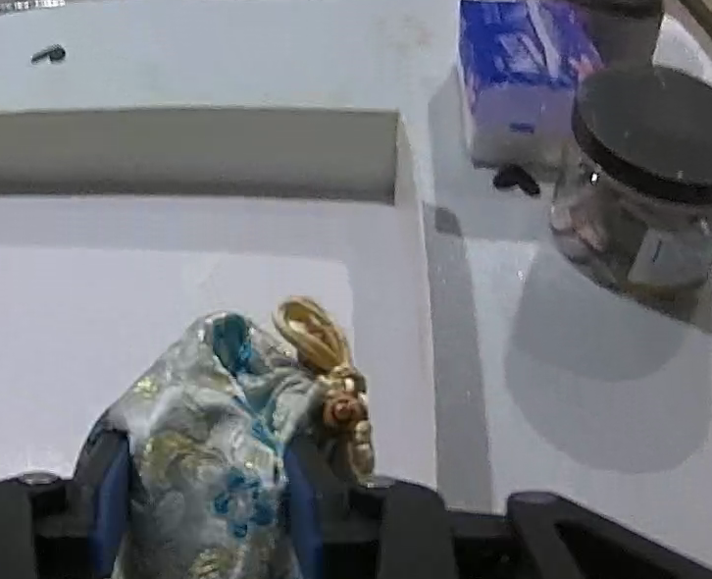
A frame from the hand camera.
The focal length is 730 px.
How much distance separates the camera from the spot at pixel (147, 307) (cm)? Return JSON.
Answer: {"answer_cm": 33.2}
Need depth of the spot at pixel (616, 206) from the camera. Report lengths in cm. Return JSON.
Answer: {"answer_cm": 32.5}
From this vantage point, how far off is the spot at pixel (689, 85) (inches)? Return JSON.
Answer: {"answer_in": 13.5}
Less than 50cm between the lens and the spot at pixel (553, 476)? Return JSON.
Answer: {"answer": true}
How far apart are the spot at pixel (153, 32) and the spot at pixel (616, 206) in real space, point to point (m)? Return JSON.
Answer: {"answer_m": 0.375}
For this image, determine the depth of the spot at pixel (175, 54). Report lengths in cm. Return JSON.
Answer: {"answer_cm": 49.9}
